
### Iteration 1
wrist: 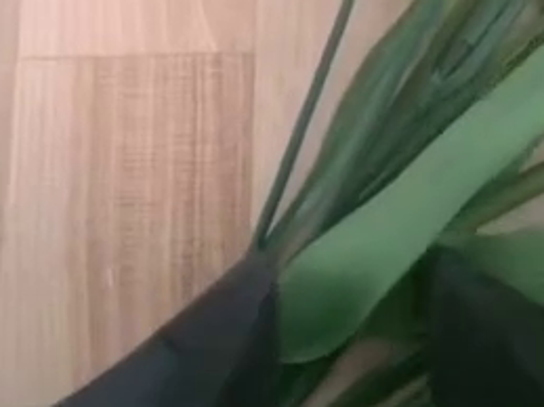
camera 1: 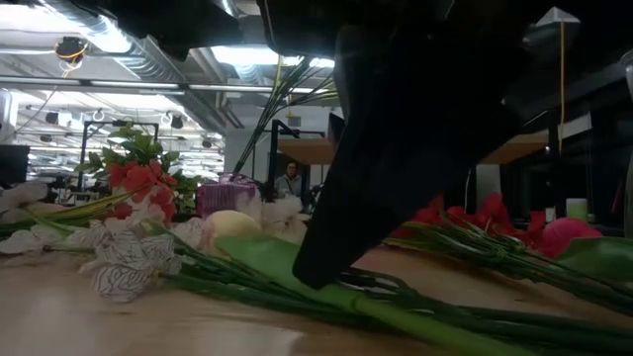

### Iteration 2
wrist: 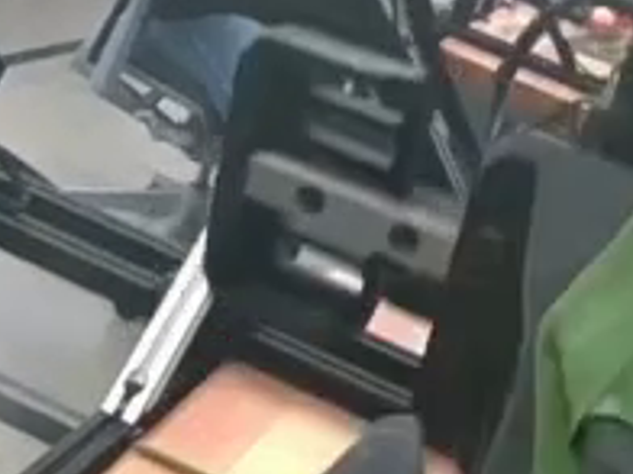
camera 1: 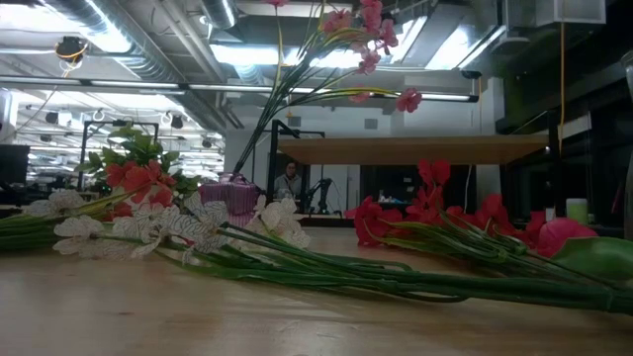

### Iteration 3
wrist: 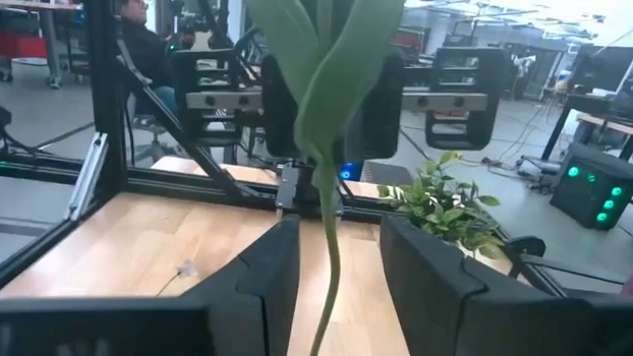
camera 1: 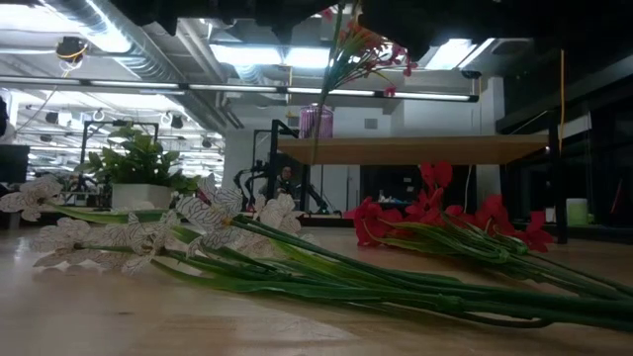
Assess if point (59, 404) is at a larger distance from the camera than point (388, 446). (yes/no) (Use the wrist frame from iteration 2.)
Yes

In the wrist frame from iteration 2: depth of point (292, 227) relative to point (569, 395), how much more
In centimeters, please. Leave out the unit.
8.9

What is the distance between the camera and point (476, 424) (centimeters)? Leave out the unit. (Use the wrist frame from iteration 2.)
17.3

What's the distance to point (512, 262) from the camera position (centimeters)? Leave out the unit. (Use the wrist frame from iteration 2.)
16.8

